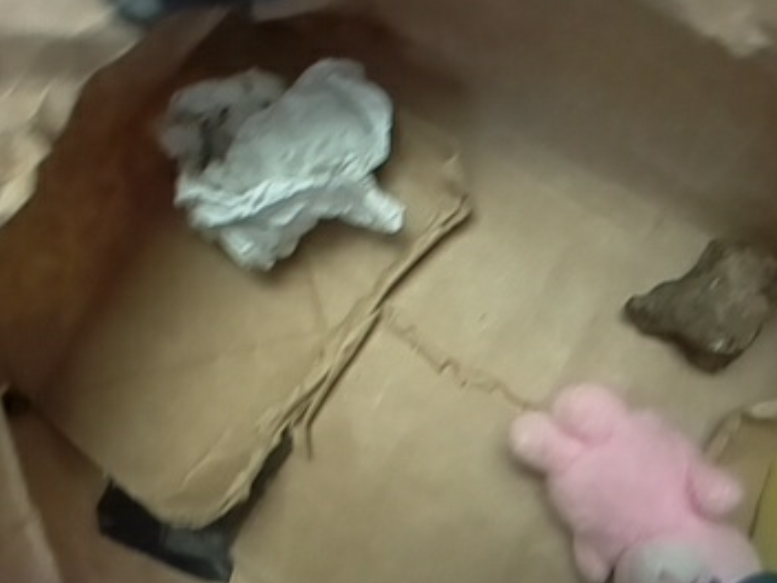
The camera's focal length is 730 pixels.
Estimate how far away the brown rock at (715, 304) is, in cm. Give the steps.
True size ≈ 2.7 cm
Endpoints: (688, 268), (748, 347)
Size in the image = √((748 - 688)² + (347 - 268)²) = 99 px
Depth = focal length · true size / size in the image = 730 · 2.7 / 99 = 19.9 cm
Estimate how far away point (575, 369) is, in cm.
22.3
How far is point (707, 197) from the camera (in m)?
0.212
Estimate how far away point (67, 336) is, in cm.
24.5
